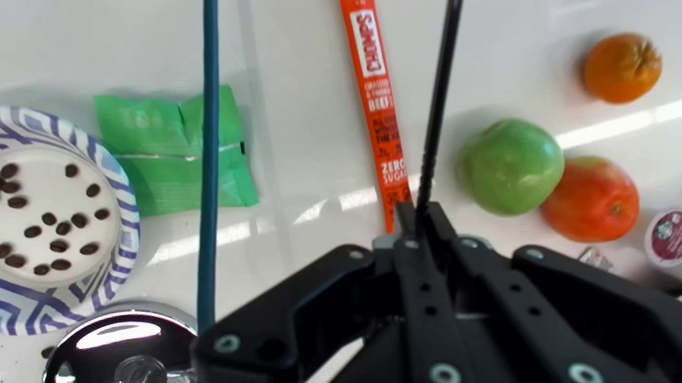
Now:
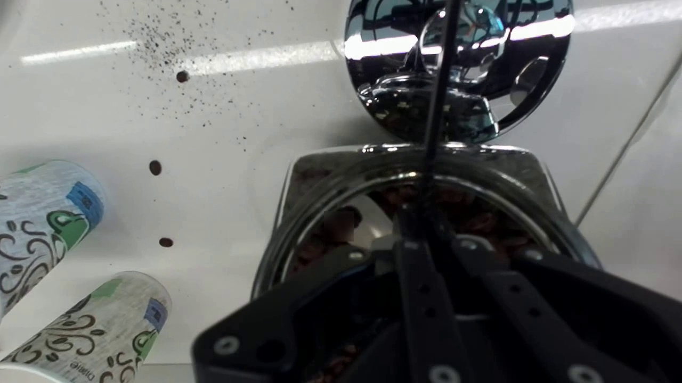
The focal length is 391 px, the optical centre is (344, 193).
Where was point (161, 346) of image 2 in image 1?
out of view
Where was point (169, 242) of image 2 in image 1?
out of view
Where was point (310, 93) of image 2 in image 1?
out of view
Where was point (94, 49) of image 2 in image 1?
out of view
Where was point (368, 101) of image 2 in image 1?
out of view
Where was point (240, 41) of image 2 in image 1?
out of view
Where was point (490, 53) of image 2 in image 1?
out of view
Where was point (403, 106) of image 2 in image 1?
out of view
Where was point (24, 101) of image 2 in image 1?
out of view
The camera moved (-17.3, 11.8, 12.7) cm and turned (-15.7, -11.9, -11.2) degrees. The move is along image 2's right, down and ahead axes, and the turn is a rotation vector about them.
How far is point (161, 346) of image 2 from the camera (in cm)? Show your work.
In image 1: out of view, so can't triangulate
Depth ≈ 37.3 cm
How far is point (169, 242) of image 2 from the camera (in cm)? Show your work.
In image 1: out of view, so can't triangulate
Depth ≈ 32.1 cm
